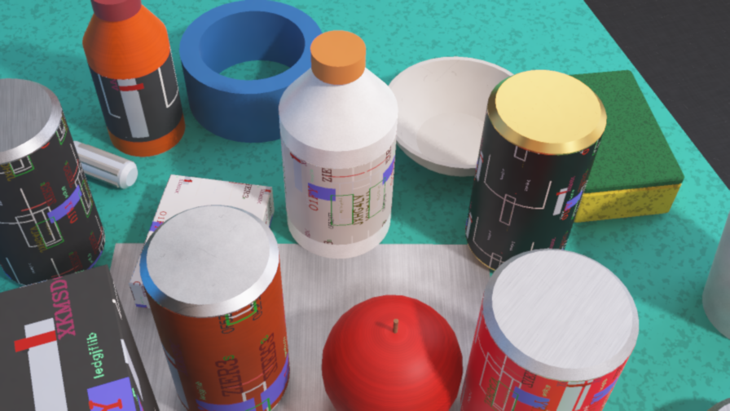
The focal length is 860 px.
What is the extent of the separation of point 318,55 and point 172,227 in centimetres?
12.3

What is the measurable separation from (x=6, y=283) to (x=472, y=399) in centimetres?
29.9

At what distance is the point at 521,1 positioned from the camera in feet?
2.415

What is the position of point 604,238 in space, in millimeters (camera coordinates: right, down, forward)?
(160, 22, 575)

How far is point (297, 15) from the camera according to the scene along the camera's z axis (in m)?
0.642

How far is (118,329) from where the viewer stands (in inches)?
13.82

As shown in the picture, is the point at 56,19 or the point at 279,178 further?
the point at 56,19

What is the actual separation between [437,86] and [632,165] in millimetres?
155

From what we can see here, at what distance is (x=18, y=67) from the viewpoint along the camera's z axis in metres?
0.671

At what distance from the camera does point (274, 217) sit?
1.907 ft

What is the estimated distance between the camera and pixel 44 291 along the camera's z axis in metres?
0.362

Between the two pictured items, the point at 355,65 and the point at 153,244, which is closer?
the point at 153,244

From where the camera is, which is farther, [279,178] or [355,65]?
[279,178]

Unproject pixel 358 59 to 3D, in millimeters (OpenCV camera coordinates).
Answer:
(-3, -78, 463)

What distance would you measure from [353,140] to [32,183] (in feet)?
0.576

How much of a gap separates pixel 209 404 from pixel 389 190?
0.558ft

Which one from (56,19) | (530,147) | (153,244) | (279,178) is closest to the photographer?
(153,244)

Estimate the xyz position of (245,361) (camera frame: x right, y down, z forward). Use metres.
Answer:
(-0.060, 0.078, 0.431)

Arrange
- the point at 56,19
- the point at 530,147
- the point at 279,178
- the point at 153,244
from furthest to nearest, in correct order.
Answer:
1. the point at 56,19
2. the point at 279,178
3. the point at 530,147
4. the point at 153,244

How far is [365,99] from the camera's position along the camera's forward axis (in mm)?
480

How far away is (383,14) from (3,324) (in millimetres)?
454

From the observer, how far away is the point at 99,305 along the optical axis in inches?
14.10

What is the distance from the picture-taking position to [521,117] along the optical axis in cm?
47.2
